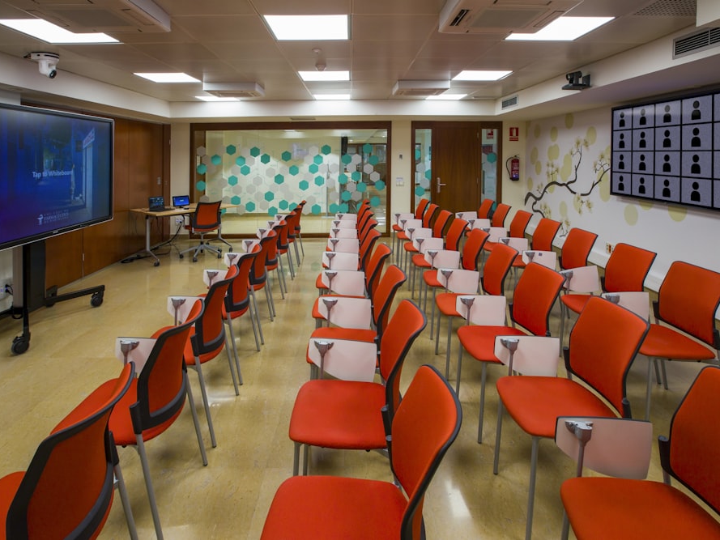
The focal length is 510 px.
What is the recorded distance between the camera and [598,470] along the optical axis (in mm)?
1851

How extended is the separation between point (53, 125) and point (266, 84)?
3567 mm

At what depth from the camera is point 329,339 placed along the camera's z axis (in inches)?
99.6

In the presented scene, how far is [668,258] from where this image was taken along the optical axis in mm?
6517

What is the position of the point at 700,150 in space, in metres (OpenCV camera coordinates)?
(3.78, -1.33, 5.70)

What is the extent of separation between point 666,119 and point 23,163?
6.98m

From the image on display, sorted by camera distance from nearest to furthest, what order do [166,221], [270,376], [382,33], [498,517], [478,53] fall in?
[498,517] < [270,376] < [382,33] < [478,53] < [166,221]

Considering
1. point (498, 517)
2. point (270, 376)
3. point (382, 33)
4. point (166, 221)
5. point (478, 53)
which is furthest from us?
point (166, 221)

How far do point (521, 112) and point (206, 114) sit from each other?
5.94 m

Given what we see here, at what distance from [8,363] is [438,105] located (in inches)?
324

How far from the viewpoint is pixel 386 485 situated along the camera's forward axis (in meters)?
1.81

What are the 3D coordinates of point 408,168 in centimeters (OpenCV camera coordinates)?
(106, -222, 1122)

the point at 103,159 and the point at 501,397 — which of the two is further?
the point at 103,159

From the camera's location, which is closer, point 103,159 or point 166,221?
point 103,159

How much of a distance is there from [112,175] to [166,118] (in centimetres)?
416

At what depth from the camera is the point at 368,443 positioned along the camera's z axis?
2.05 m

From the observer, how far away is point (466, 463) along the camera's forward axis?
2808 millimetres

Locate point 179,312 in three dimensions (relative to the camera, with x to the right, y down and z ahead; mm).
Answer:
(-1143, 266, 3243)

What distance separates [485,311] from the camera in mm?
3374

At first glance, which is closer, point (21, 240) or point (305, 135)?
point (21, 240)

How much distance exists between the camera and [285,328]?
204 inches

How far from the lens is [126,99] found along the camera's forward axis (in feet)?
26.6

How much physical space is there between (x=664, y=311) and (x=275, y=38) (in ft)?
13.6
